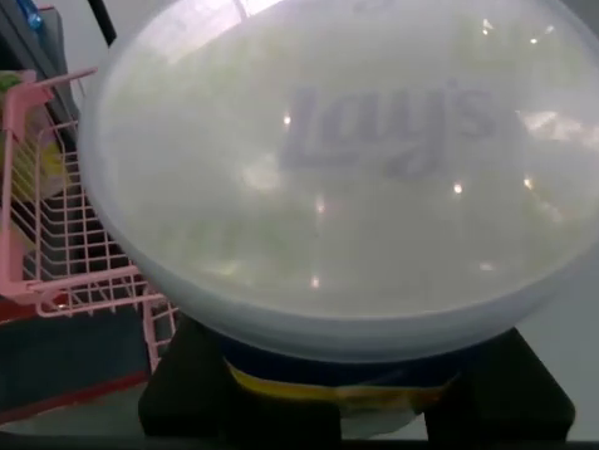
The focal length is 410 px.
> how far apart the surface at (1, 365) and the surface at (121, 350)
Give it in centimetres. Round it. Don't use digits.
Twenty-seven centimetres.
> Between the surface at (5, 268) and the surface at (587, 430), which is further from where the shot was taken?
The surface at (587, 430).
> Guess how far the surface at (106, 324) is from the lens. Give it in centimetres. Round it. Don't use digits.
Ninety-nine centimetres.
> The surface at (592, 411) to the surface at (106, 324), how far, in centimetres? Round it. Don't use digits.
One hundred twenty-four centimetres.
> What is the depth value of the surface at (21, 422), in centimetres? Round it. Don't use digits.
Ninety-seven centimetres.
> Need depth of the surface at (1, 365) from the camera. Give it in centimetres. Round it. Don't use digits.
Ninety-five centimetres.
